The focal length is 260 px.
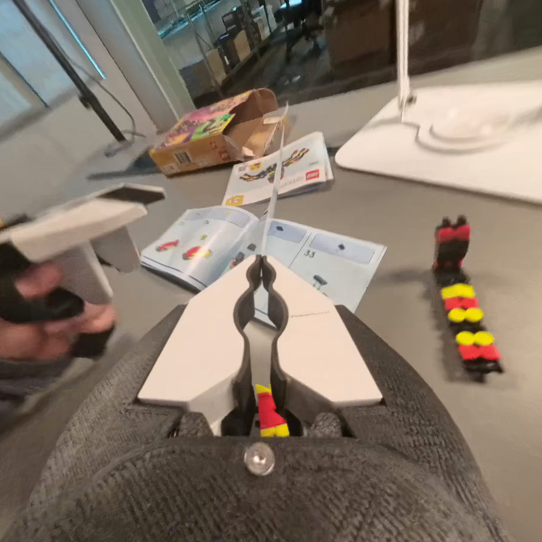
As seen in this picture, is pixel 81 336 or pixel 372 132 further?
pixel 372 132

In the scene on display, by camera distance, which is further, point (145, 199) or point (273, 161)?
point (273, 161)

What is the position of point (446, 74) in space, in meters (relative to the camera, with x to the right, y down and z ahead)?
(0.231, -0.260, 0.361)

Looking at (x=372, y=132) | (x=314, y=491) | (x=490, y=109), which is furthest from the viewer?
(x=372, y=132)

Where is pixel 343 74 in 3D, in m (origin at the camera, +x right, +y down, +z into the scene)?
(0.630, -1.726, 2.370)

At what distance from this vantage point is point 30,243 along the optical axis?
125mm

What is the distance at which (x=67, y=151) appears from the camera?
2.512 metres

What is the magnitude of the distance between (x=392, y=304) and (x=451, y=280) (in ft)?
0.127

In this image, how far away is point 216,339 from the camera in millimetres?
81

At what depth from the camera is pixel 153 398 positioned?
0.206 feet

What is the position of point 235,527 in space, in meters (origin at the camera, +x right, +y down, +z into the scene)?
(-0.006, 0.042, 0.040)

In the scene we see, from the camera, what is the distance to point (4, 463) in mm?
200

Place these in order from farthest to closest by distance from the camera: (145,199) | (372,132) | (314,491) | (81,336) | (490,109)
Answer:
(372,132)
(490,109)
(81,336)
(145,199)
(314,491)

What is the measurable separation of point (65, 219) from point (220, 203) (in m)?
0.231

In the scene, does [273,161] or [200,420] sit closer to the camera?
[200,420]

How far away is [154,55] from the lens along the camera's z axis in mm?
2847

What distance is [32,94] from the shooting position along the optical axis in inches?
90.47

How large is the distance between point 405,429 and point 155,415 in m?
0.058

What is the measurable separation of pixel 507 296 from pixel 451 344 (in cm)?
4.9

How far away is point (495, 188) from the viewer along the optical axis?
21.8 cm

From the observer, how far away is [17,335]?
165 mm

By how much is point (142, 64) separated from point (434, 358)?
3717 mm

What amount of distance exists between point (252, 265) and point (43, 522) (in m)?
0.097
